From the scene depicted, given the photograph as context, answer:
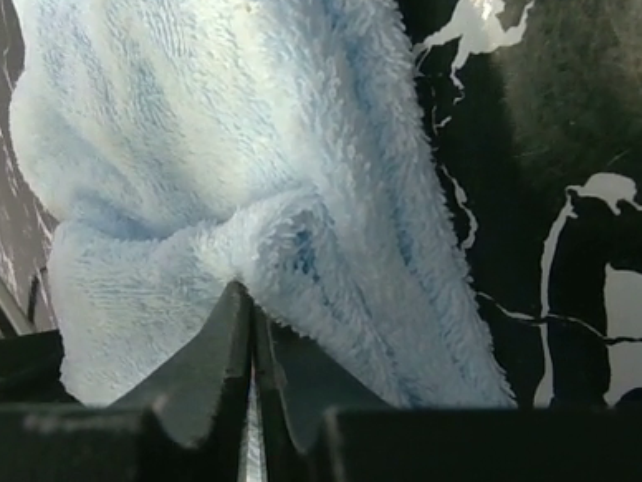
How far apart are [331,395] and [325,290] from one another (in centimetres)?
3.1

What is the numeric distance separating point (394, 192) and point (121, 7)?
83 mm

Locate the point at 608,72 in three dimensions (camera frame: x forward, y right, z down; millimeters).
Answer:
(83, 36, -21)

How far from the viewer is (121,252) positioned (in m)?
0.161

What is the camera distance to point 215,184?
142mm

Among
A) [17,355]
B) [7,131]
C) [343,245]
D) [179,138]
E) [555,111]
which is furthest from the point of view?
[7,131]

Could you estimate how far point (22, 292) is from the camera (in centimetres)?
47.2

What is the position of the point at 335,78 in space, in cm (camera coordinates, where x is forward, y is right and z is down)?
(10.9, 0.2, -2.7)

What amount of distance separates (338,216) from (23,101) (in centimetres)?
12.8

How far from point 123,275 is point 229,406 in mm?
88

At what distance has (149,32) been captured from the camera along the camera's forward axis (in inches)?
5.54

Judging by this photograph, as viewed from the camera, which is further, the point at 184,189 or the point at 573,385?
the point at 184,189

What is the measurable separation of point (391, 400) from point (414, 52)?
5.8 centimetres

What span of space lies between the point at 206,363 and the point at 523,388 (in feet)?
0.178

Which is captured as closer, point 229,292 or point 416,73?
point 416,73

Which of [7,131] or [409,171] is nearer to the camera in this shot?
[409,171]

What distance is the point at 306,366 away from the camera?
94 mm

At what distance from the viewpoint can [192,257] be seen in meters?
0.143

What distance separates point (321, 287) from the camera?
0.368 feet

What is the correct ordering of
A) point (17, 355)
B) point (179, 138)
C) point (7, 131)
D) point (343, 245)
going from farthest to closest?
point (7, 131) → point (17, 355) → point (179, 138) → point (343, 245)

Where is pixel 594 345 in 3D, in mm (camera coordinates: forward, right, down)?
(99, 40, 15)

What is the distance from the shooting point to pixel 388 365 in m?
0.114

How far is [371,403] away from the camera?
0.083 metres
